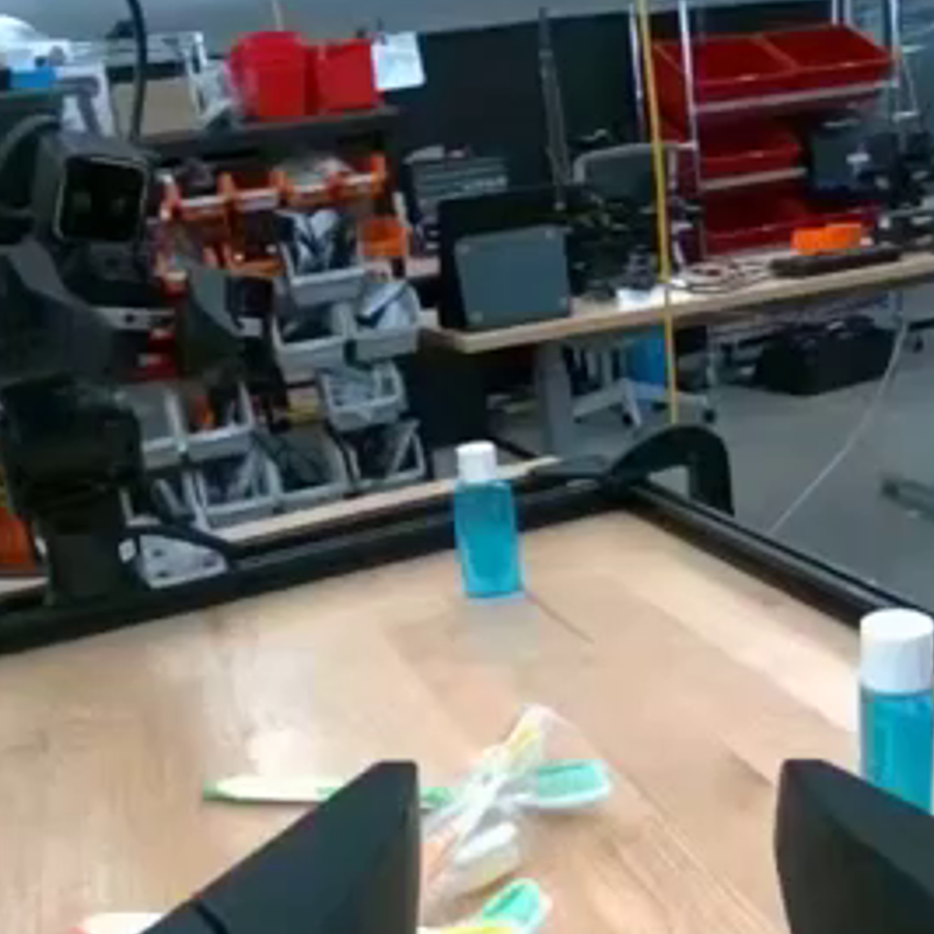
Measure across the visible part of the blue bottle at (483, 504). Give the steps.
True span ≈ 9.2 cm
Edges: (477, 442), (492, 595)
Span in pixels = √((492 - 477)² + (595 - 442)²) = 154 px
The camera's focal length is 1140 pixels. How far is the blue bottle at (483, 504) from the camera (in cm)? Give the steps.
Depth = focal length × true span / span in pixels = 1140 × 9.2 / 154 = 68.1 cm
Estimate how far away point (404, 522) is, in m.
0.789
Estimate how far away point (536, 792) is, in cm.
44.4
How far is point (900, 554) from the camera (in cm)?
298.7
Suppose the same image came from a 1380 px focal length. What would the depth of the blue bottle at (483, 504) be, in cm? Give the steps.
Depth = focal length × true span / span in pixels = 1380 × 9.2 / 154 = 82.4 cm
